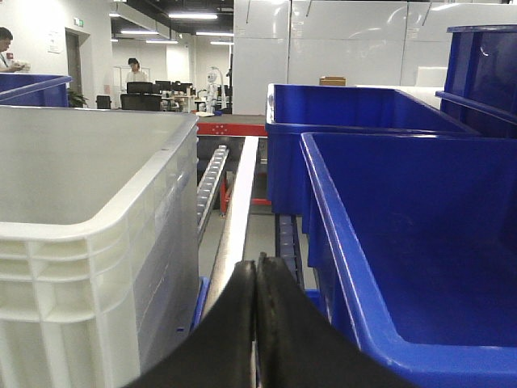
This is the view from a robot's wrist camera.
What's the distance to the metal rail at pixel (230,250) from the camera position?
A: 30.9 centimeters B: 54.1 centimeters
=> B
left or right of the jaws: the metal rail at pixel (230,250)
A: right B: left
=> B
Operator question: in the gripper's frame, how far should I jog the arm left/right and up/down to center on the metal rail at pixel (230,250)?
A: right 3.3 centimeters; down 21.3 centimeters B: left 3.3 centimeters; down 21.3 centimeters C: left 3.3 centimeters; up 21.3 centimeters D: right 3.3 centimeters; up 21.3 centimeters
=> B
